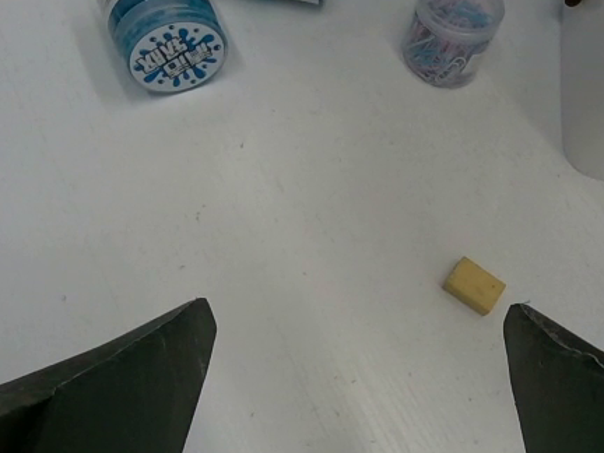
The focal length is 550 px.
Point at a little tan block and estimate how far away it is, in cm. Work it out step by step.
Position in the image: (474, 285)
Edge pixels: (450, 270), (497, 301)
Span in pixels = √((497 - 450)² + (301 - 270)²) = 56 px
True span ≈ 3.4 cm
Depth = focal length · true span / span in pixels = 550 · 3.4 / 56 = 33.4 cm
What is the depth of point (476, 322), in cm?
33.8
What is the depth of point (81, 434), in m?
0.09
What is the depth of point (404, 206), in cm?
35.9
